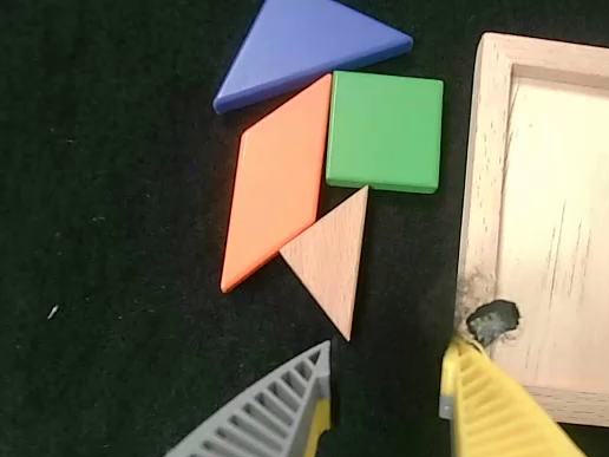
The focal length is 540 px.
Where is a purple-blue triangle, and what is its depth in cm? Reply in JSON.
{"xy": [301, 49], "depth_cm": 16.8}
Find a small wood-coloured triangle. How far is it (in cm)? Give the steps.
Location: (333, 253)
Opposite edges: (279, 253), (359, 263)
Apparent span = sqrt((359 - 279)**2 + (263 - 253)**2) = 81 px
Physical span ~ 2.4 cm
Distance from the camera = focal length * physical span / apparent span = 540 * 2.4 / 81 = 16.0 cm
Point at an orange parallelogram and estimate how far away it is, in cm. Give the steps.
Location: (277, 182)
Opposite edges: (235, 177), (322, 189)
Apparent span = sqrt((322 - 235)**2 + (189 - 177)**2) = 88 px
Physical span ~ 2.6 cm
Distance from the camera = focal length * physical span / apparent span = 540 * 2.6 / 88 = 16.0 cm
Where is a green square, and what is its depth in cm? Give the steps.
Location: (386, 131)
Opposite edges: (328, 127), (441, 137)
Apparent span = sqrt((441 - 328)**2 + (137 - 127)**2) = 113 px
Physical span ~ 3.5 cm
Distance from the camera = focal length * physical span / apparent span = 540 * 3.5 / 113 = 16.7 cm
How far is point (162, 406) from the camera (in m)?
0.162
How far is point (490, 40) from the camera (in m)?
0.171
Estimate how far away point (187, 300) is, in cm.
16.6
